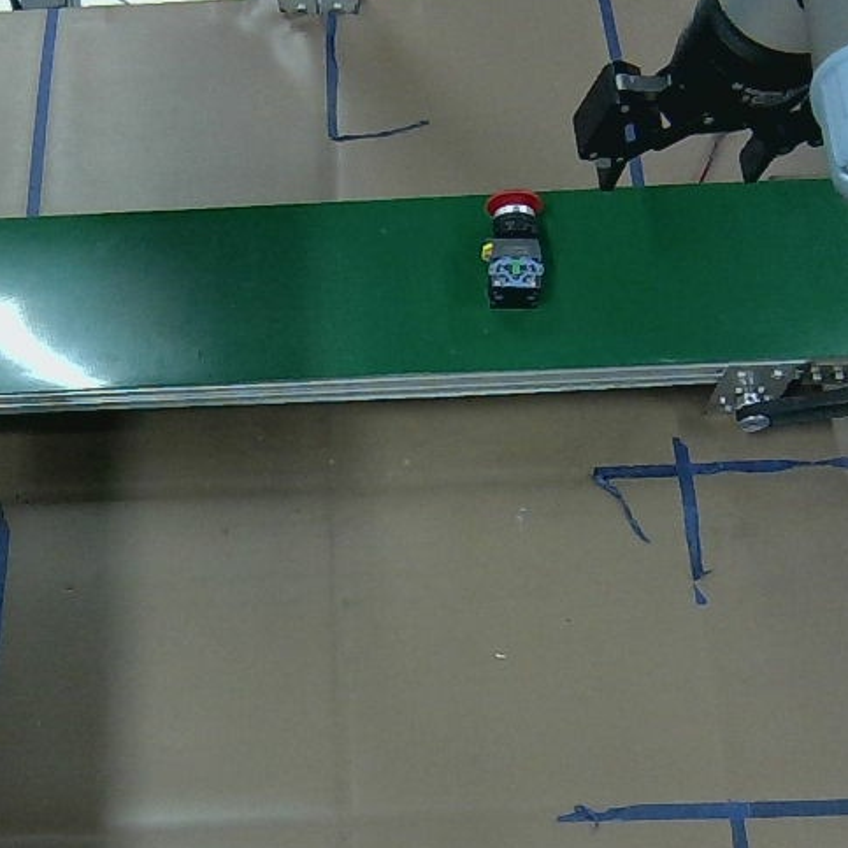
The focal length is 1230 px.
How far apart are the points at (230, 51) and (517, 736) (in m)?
0.634
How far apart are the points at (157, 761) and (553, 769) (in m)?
0.259
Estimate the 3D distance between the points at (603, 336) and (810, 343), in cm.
13.9
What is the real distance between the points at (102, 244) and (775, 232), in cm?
48.3
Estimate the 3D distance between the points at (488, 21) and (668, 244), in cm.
31.1
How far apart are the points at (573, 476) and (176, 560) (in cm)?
28.9
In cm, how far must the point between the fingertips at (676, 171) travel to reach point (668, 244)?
10.8
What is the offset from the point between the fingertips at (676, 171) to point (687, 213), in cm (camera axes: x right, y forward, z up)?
4.0, 11.1, 0.0
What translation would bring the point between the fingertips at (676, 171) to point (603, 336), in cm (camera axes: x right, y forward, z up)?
-2.9, 7.3, -9.4
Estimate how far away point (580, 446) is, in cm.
88.6
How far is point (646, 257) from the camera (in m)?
0.869
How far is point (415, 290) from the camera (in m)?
0.871
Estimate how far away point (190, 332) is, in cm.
86.5
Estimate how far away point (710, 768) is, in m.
0.790
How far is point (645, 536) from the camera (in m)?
0.858
